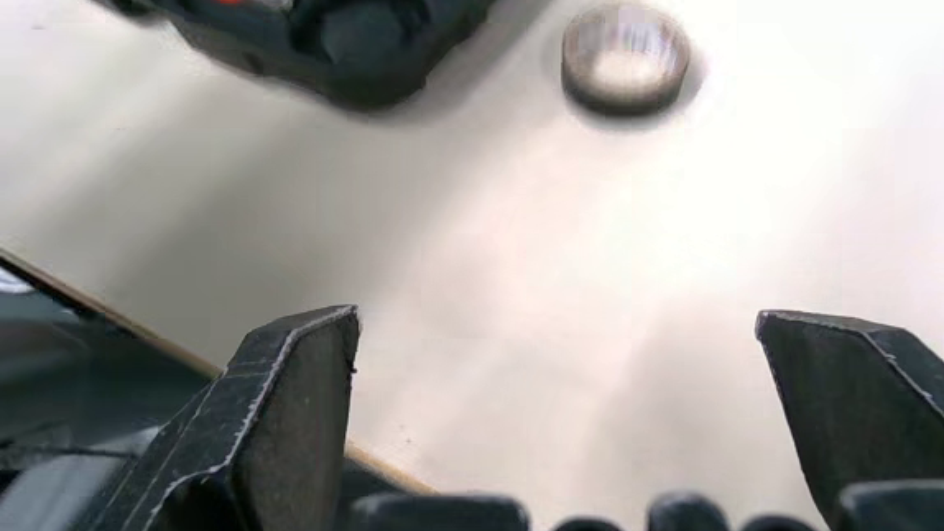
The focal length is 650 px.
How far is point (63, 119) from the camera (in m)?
0.261
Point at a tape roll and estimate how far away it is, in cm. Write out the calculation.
Position in the image: (625, 56)
Edges: (561, 60), (689, 60)
Span in the image = 689 − 561 = 128 px
True span ≈ 4.9 cm
Distance from the camera = focal length × true span ÷ span in the image = 650 × 4.9 ÷ 128 = 24.9 cm
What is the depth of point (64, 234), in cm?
24.0
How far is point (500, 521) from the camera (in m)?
0.053
